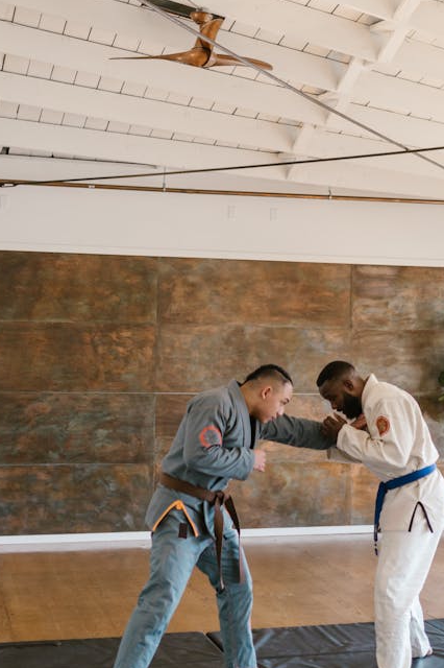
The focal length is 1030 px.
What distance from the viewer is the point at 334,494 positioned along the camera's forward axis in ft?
31.5

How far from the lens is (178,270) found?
930 centimetres

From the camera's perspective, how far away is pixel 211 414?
4419mm

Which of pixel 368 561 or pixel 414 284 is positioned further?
pixel 414 284

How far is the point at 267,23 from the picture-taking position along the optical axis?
20.0 ft

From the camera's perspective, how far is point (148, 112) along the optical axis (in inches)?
307

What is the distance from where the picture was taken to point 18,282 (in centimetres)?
896

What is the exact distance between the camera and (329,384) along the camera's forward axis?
4836 millimetres

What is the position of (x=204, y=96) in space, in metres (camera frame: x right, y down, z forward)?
(-0.12, -1.67, 7.15)

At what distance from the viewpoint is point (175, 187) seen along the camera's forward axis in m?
9.29

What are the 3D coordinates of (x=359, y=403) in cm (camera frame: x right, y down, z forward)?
(65, 32, 484)

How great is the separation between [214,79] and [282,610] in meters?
3.59

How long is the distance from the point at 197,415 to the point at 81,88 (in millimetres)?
3886

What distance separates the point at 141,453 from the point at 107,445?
30 centimetres

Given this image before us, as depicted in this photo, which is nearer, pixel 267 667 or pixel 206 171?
pixel 267 667

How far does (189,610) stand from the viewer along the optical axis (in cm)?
661

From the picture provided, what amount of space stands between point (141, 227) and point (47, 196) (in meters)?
0.86

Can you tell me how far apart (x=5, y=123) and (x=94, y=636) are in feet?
13.7

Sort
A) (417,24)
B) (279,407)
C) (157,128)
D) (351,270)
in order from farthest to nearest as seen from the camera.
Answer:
(351,270) → (157,128) → (417,24) → (279,407)

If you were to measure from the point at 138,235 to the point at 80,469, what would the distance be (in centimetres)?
210

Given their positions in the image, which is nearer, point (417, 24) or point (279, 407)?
point (279, 407)

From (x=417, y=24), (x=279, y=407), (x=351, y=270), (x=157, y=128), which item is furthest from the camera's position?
(x=351, y=270)

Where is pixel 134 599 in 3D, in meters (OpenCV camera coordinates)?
(-0.56, 1.70, 6.83)
